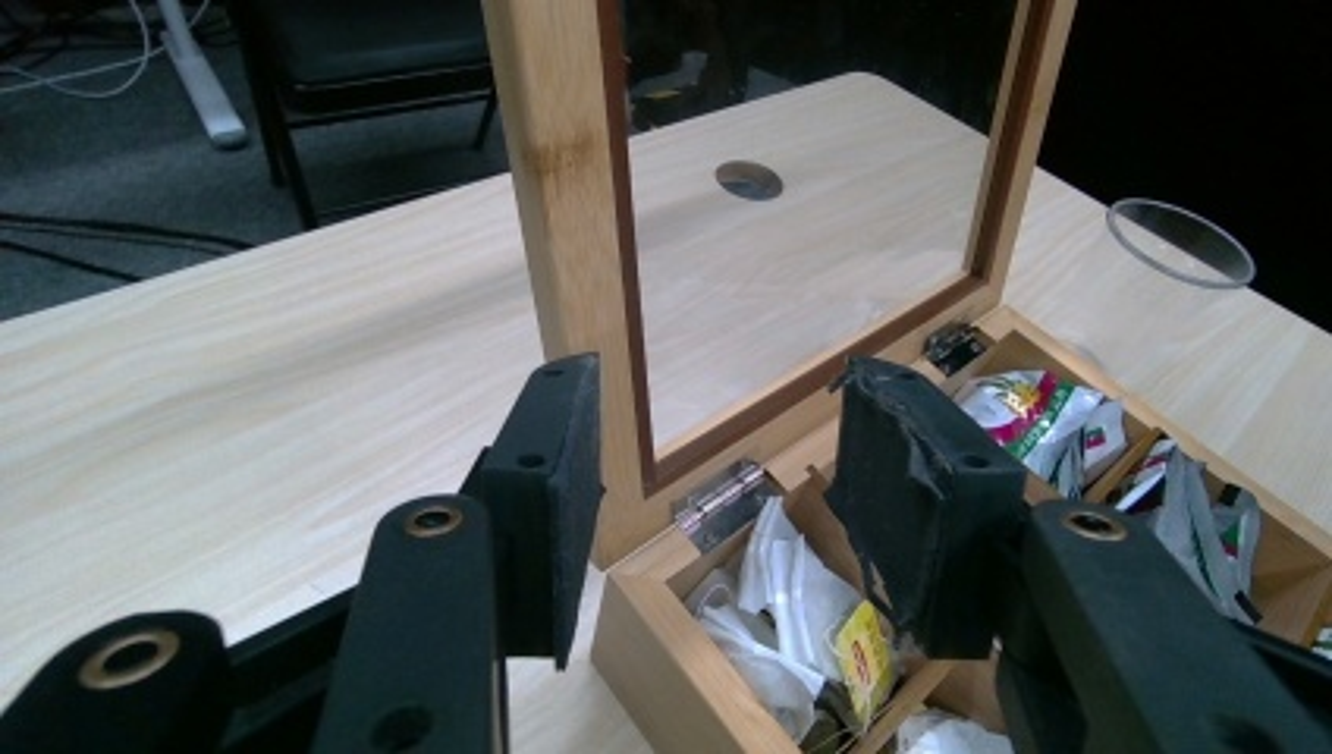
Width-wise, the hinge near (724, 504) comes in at 0.018 m.
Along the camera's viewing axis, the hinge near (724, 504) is 0.221 m out.
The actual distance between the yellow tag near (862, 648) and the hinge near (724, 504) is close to 0.060 m.
